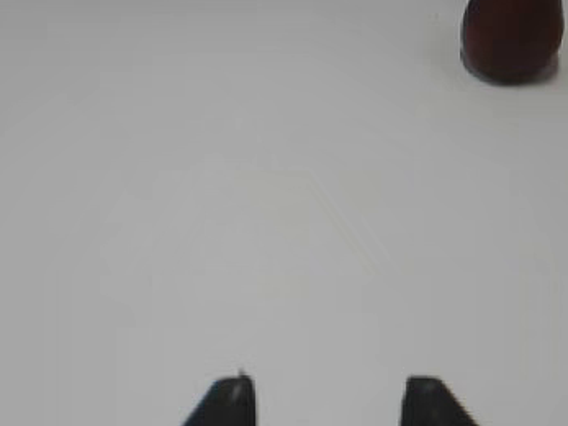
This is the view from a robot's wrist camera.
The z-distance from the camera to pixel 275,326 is 41.3 cm.
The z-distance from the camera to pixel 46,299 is 42.7 cm.
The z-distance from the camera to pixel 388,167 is 49.8 cm.
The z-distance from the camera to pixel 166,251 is 45.0 cm.
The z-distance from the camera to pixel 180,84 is 56.0 cm.
